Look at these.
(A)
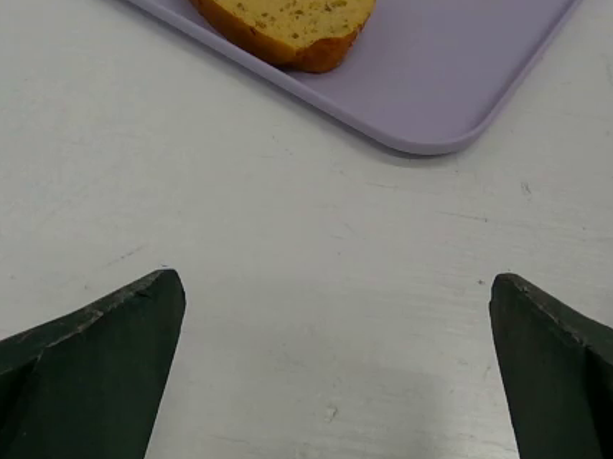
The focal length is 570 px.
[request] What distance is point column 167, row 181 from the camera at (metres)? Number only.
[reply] 0.239
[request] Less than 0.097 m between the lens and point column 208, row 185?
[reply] nope
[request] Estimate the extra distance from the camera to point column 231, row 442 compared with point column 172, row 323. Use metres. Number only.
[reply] 0.034
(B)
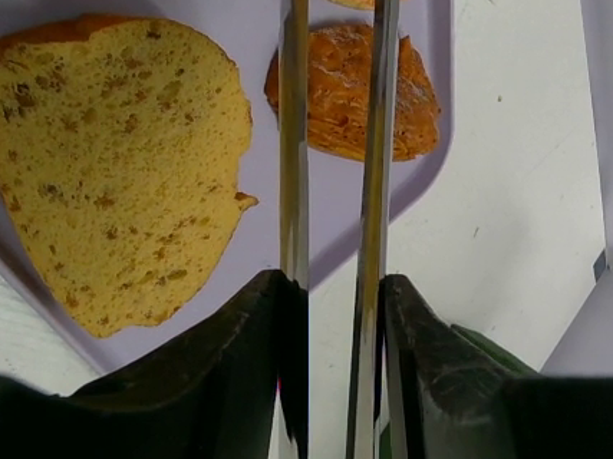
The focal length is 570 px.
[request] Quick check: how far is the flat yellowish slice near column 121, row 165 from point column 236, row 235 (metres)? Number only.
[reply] 0.091
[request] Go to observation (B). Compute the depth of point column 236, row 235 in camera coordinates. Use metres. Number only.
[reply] 0.259
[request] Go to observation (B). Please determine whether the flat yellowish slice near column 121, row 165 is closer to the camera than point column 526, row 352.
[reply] yep
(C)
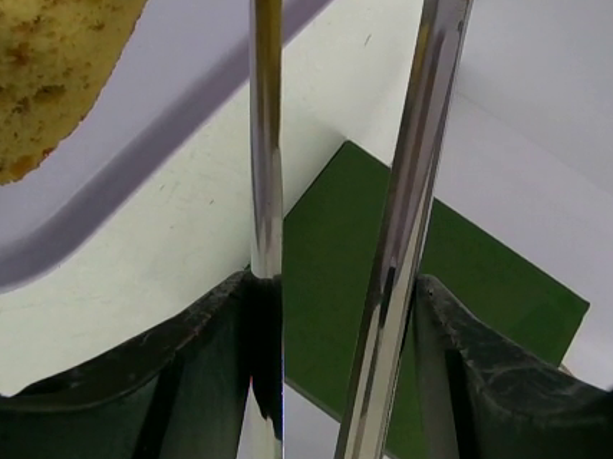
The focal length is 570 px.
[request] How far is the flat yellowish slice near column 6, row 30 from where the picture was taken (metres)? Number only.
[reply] 0.101
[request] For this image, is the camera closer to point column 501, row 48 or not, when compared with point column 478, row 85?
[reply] yep
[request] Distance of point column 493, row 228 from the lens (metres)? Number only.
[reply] 0.996
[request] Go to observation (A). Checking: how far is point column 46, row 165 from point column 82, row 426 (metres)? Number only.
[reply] 0.168
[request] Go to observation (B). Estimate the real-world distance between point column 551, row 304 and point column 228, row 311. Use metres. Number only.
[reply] 0.746
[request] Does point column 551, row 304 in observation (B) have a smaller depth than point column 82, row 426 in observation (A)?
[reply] nope
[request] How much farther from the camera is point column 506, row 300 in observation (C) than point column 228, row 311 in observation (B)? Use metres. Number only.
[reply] 0.367
